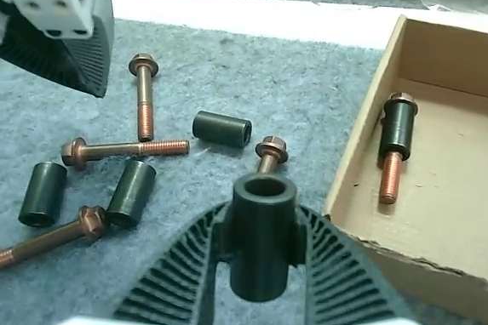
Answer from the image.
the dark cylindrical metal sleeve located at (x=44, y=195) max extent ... 4 cm.
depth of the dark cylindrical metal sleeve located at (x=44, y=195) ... 22 cm.
